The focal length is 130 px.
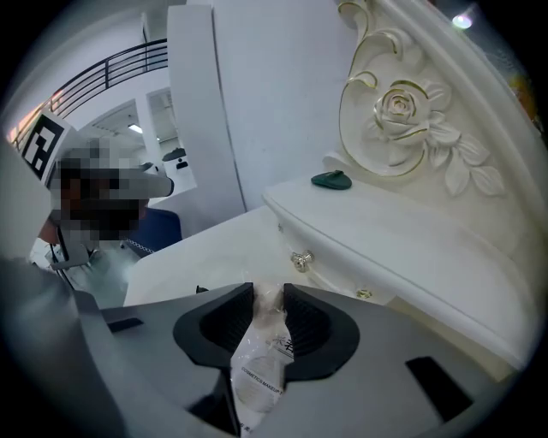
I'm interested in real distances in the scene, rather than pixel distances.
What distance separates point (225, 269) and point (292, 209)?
134 millimetres

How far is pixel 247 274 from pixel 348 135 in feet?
0.79

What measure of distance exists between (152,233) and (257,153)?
54.1cm

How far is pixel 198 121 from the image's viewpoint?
1.640ft

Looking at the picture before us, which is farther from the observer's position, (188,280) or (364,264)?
(188,280)

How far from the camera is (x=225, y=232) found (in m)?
0.26

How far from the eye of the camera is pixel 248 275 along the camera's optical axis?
0.17m

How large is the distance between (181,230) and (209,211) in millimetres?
208

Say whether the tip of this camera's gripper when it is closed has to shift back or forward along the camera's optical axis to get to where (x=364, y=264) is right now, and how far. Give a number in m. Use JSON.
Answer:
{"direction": "back", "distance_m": 0.039}

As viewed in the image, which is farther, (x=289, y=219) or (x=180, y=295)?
(x=180, y=295)

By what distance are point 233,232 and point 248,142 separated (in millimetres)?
417

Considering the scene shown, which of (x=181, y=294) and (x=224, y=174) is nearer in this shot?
(x=181, y=294)

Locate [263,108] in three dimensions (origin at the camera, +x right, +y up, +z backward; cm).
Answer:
(-2.5, 34.9, -32.6)

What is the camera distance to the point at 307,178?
19.4 cm

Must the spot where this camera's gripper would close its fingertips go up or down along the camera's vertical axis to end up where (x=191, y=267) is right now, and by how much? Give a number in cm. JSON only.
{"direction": "down", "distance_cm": 2.6}

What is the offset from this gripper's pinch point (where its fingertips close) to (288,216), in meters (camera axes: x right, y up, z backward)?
(0.023, 0.056, -0.017)

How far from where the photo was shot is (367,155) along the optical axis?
0.443 ft

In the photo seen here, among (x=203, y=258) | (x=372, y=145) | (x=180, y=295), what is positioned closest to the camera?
(x=372, y=145)

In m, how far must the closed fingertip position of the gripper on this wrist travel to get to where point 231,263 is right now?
0.10

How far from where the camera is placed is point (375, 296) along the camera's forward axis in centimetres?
8.2

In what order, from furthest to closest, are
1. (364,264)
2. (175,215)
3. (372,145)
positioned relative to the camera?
(175,215) → (372,145) → (364,264)

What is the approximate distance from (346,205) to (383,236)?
5.0cm

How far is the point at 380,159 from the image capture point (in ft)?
0.41

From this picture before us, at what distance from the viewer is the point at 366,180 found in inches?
5.83

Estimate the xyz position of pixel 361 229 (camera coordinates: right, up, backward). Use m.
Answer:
(0.071, -0.007, -0.089)

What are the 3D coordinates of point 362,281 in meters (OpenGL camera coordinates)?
(0.074, -0.050, -0.087)

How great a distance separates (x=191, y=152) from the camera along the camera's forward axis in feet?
1.81
